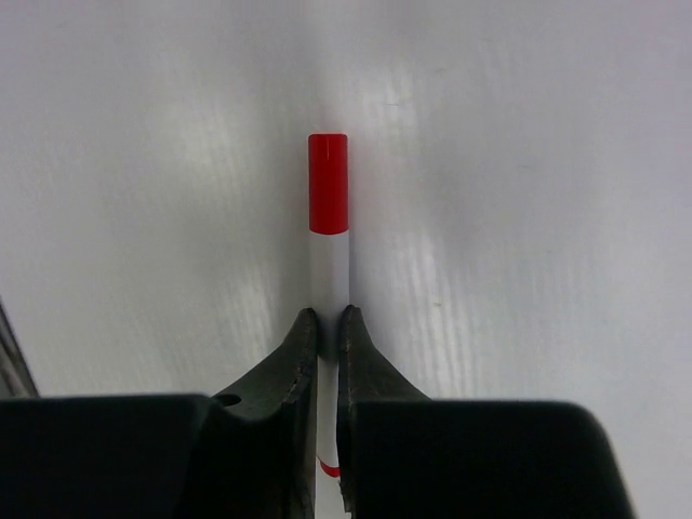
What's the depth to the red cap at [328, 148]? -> 12.4 cm.
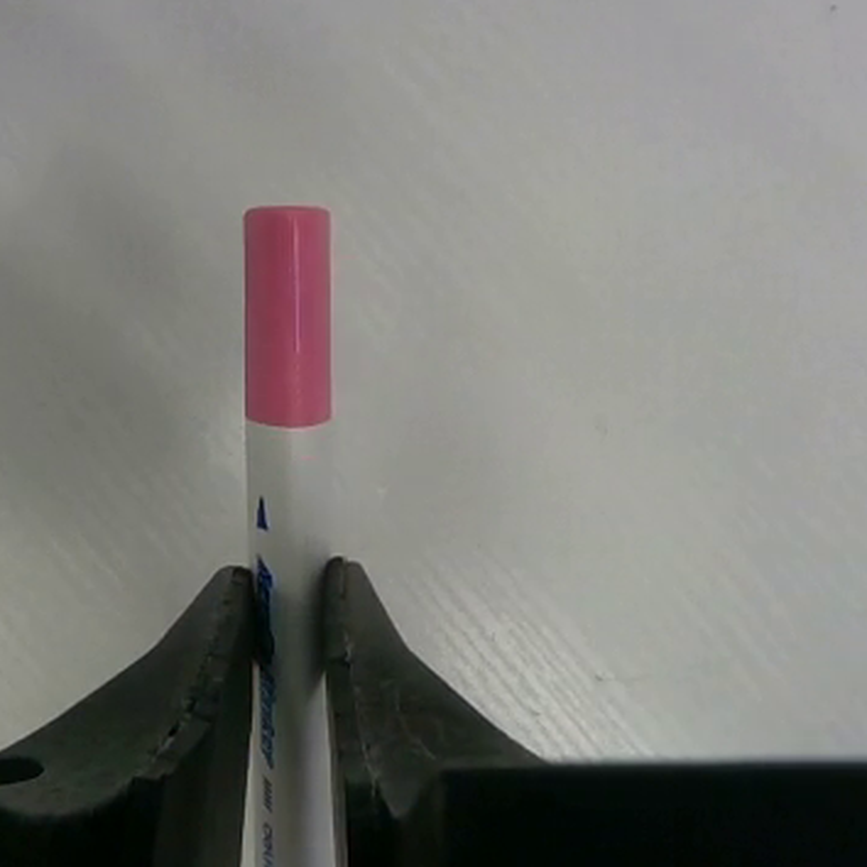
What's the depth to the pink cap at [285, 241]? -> 13.5 cm.
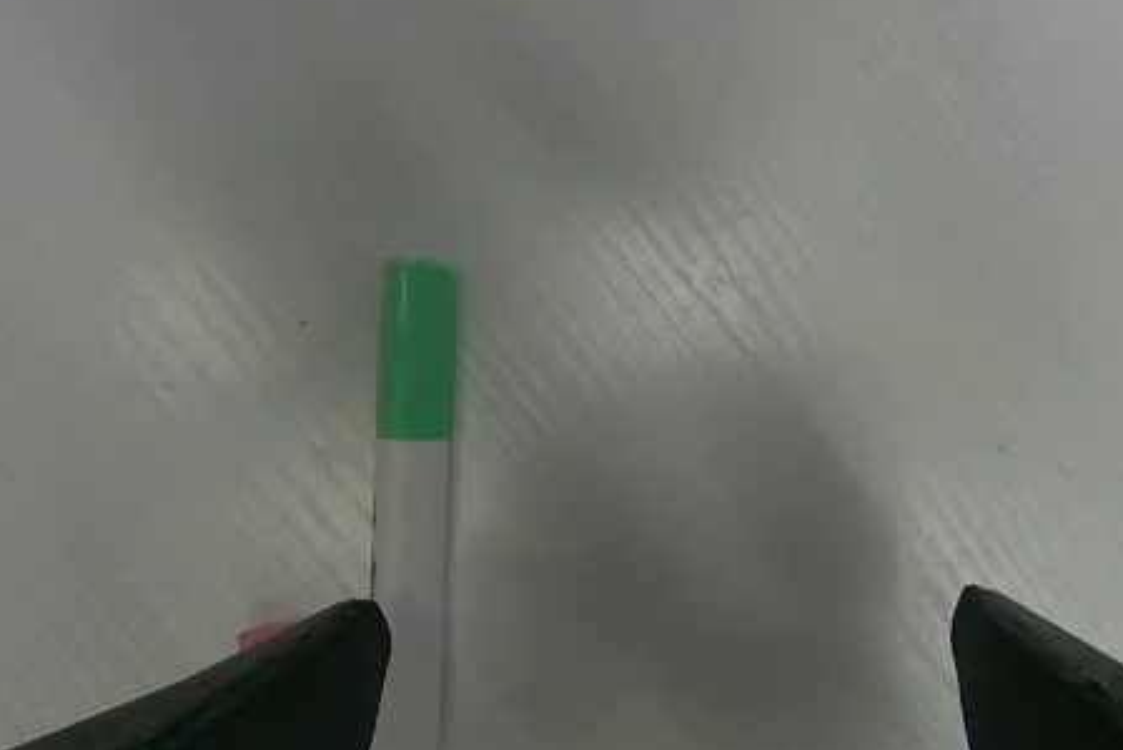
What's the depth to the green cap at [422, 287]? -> 16.8 cm.
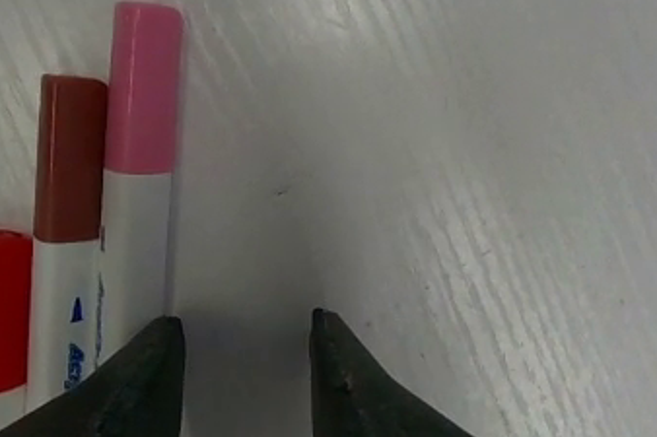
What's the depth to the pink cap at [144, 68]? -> 13.9 cm.
